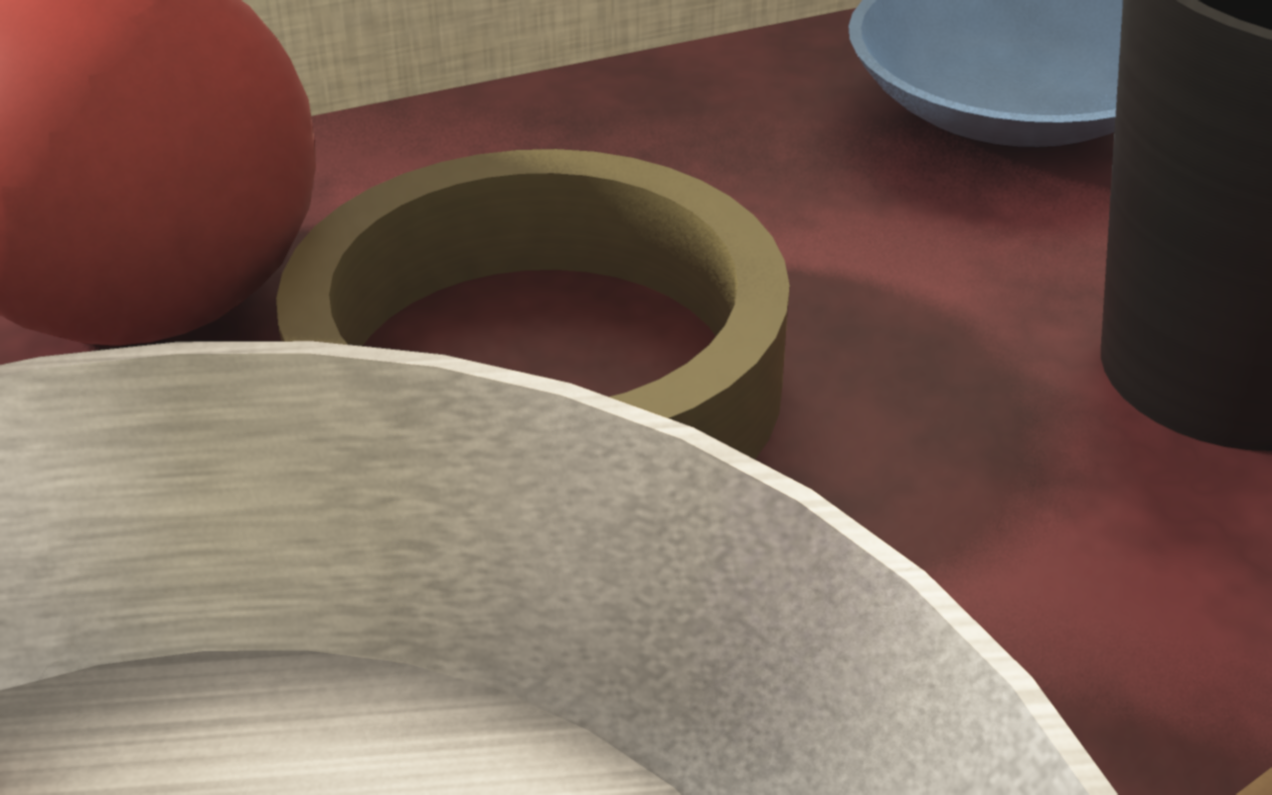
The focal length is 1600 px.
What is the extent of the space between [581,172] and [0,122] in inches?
4.40

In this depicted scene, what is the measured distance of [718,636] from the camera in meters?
0.228

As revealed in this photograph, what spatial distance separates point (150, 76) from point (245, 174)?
2.4 centimetres

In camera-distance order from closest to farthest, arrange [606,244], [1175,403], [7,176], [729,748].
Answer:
1. [729,748]
2. [7,176]
3. [1175,403]
4. [606,244]

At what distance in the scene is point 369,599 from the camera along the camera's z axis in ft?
0.825

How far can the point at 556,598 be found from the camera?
24.2 cm

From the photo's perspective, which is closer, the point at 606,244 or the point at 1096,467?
the point at 1096,467

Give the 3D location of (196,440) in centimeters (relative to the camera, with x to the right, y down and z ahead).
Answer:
(-6.8, 0.7, 24.9)

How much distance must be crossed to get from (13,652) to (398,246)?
11.4 centimetres

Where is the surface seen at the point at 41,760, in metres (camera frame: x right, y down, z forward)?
(-0.088, 0.054, 0.238)

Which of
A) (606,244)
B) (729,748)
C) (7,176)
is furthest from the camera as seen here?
(606,244)

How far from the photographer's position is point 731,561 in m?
0.227

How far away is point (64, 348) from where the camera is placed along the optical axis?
323 mm

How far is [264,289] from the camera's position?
0.339 m

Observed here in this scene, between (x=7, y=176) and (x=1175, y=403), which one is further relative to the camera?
(x=1175, y=403)

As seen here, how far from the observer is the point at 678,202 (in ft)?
1.051

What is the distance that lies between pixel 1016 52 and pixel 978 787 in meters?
0.263

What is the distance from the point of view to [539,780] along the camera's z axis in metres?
0.235

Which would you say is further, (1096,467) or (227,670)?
(1096,467)

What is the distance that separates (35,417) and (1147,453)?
0.194 meters

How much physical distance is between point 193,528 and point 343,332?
0.070 m

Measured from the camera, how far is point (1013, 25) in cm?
41.8

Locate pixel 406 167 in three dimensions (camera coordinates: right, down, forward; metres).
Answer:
(-0.054, -0.054, 0.378)
